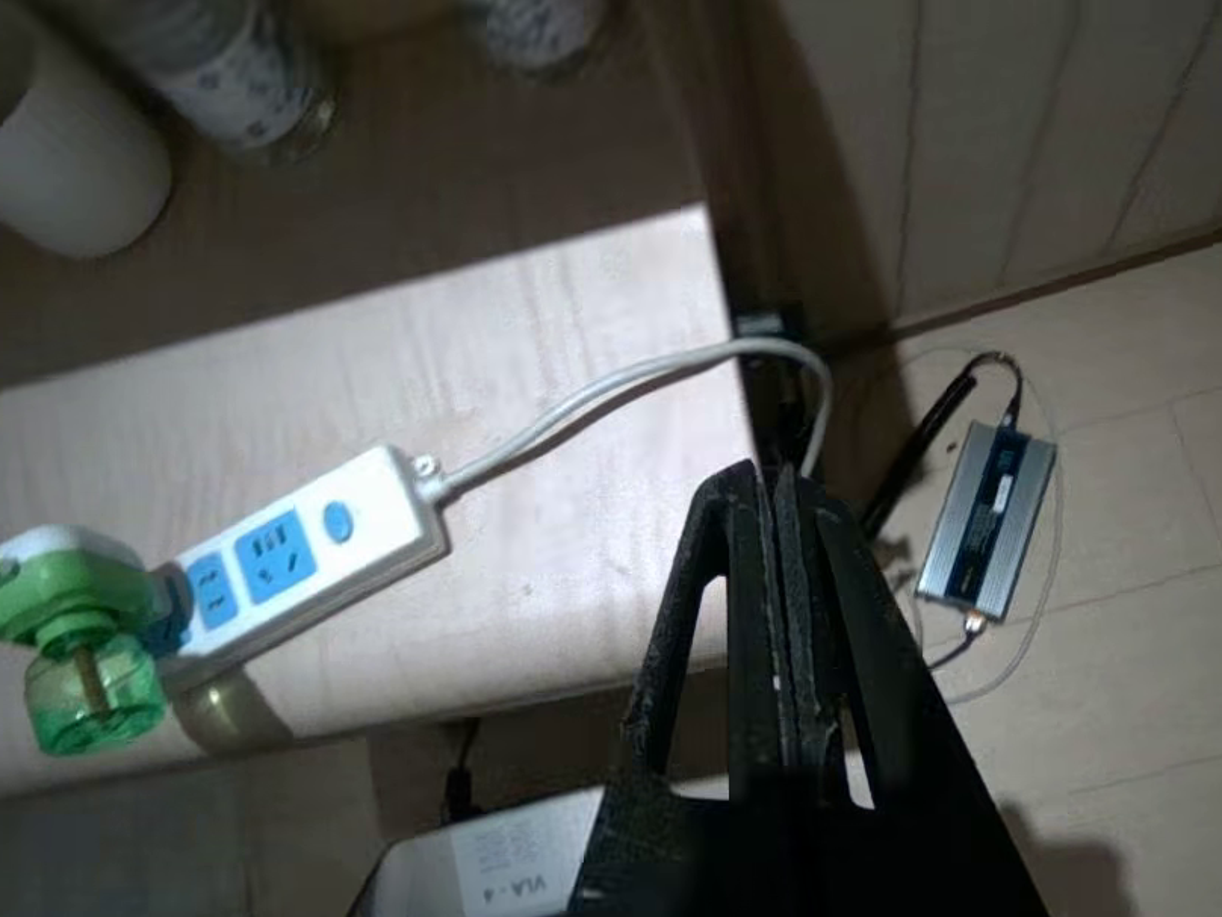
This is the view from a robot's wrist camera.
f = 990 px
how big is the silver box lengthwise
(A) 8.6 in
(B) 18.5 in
(A) 8.6 in
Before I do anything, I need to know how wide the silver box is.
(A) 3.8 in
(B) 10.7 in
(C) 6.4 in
(A) 3.8 in
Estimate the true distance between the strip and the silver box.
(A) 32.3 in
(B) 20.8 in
(A) 32.3 in
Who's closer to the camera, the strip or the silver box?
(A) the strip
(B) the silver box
(A) the strip
